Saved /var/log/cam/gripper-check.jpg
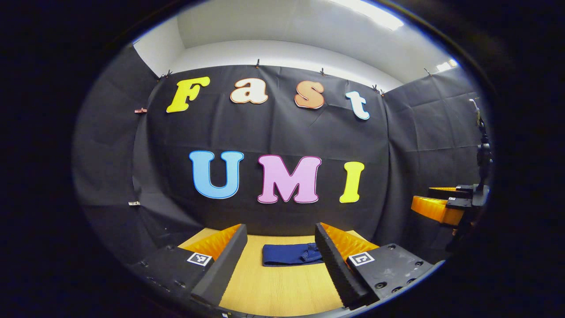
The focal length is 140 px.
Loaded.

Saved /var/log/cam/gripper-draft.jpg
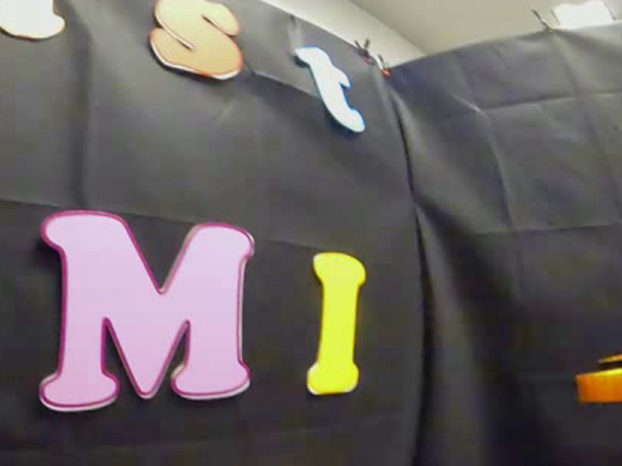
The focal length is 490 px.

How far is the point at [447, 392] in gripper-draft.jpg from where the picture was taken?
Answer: 122.5 centimeters
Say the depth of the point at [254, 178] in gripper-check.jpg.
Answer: 79.7 centimeters
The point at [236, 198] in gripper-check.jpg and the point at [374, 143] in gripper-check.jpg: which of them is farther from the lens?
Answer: the point at [374, 143] in gripper-check.jpg
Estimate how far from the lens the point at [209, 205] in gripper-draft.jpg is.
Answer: 82.0 centimeters
